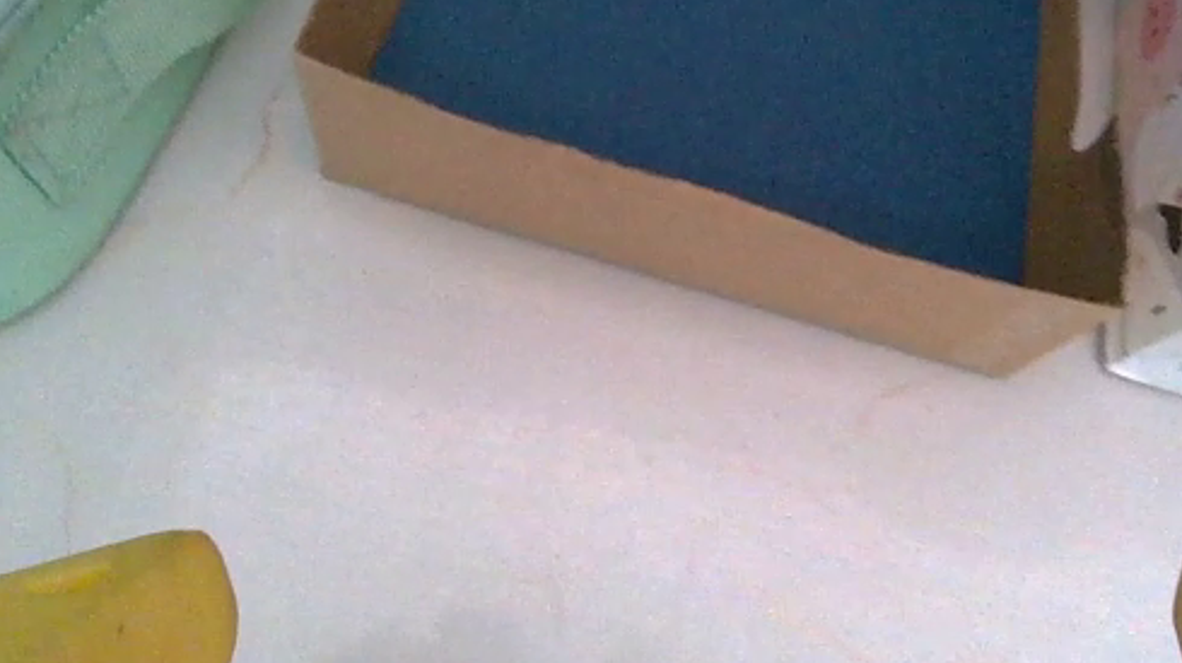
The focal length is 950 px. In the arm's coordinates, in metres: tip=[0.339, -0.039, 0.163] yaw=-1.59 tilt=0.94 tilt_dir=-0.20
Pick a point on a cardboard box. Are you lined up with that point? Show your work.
Cardboard box: at (640, 215)
Spot straight below the gripper: (551, 652)
Error right in the image ≈ 0.012 m
Error up in the image ≈ 0.095 m
Image right, in the arm's axes = (cos(yaw), sin(yaw)) = (cos(-1.59), sin(-1.59)) = (-0.019, -1.000)
Image up, in the arm's axes = (-sin(yaw), cos(yaw)) = (1.000, -0.019)
Move = error right × image right + error up × image up = 0.012 × (-0.019, -1.000) + 0.095 × (1.000, -0.019) = (0.095, -0.014) m
New position = tip + move = (0.339, -0.039) + (0.095, -0.014) = (0.434, -0.053) m
Length of the move = √(0.095² + (-0.014)²) = 0.096 m
Lined up (within 0.02 m)? 0.096 ≥ 0.02, so no
